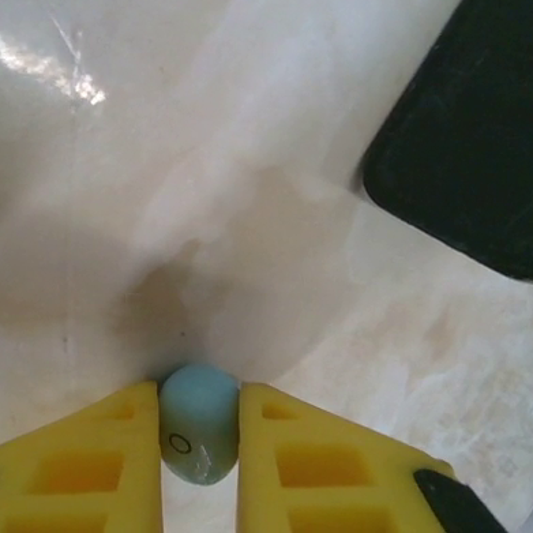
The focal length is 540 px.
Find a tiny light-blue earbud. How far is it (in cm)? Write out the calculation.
Pixel: (201, 438)
Edges: (199, 364), (199, 484)
Span in the image = 484 − 364 = 120 px
Real span ≈ 2.0 cm
Depth = focal length × real span / span in the image = 540 × 2.0 / 120 = 9.0 cm
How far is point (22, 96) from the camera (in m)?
0.061
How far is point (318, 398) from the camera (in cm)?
12.7
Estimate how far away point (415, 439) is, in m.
0.174
